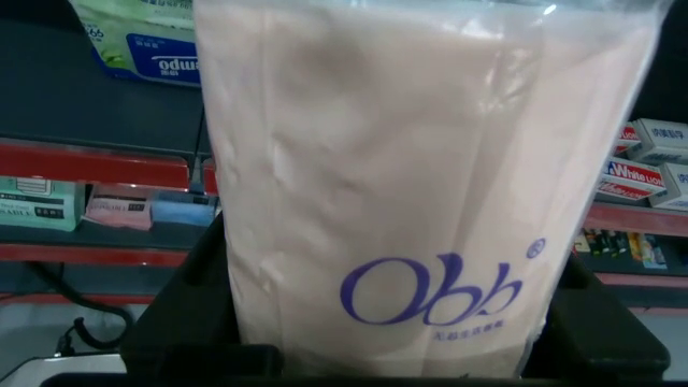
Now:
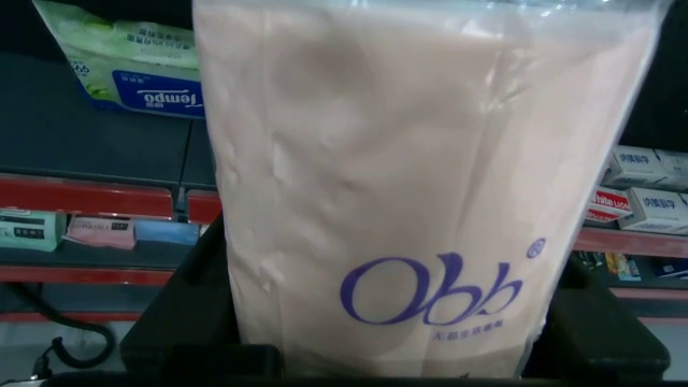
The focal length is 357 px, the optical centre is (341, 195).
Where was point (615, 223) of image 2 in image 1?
[646, 200]
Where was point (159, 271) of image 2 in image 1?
[175, 252]
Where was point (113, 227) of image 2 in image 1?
[130, 208]
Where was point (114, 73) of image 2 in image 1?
[128, 37]
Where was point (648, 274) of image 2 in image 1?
[674, 262]
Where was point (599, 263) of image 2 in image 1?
[622, 250]
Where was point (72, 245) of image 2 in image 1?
[91, 225]
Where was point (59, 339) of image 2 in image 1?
[81, 319]
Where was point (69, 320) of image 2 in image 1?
[89, 303]
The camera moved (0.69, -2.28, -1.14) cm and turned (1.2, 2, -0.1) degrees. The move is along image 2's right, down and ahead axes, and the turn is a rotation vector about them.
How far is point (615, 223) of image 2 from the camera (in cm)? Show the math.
In image 1: (646, 200)
Lens distortion: small
With the camera's turn undone = (646, 200) rotated by (-1.2, -2, 0.1) degrees = (625, 208)
Parallax in y = 208 − 223 = -15 px
Pixels from centre = 208 − 195 = 13 px
Depth = (focal length × move down − pixels from centre × move ahead) / parallax = (357 × (-2.28) − 13 × (-1.14)) / (-15) = (-813.96 − (-14.82)) / (-15) = -799.14 / (-15) = 53.3 cm
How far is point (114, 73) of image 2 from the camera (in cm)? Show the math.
In image 1: (128, 37)
Lens distortion: small
With the camera's turn undone = (128, 37) rotated by (-1.2, -2, 0.1) degrees = (113, 42)
Parallax in y = 42 − 73 = -31 px
Pixels from centre = 42 − 195 = -153 px
Depth = (focal length × move down − pixels from centre × move ahead) / parallax = (357 × (-2.28) − (-153) × (-1.14)) / (-31) = (-813.96 − 174.42) / (-31) = -988.38 / (-31) = 31.9 cm
